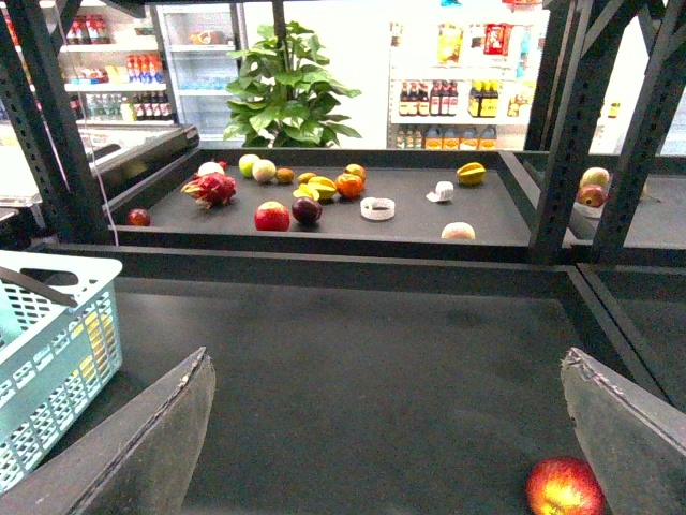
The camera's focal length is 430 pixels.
> What's the depth of point (381, 310) in this frame (cm)? Return JSON.
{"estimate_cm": 84.5}
> Where along the depth axis is point (194, 195), counting from the camera (cm)? Return JSON.
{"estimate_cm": 123.7}
> Answer this for the image: point (650, 147) closer to the camera than point (463, 469)? Return JSON.
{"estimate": false}
> which one closer to camera, point (560, 217) or point (306, 469)? Return JSON.
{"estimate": "point (306, 469)"}
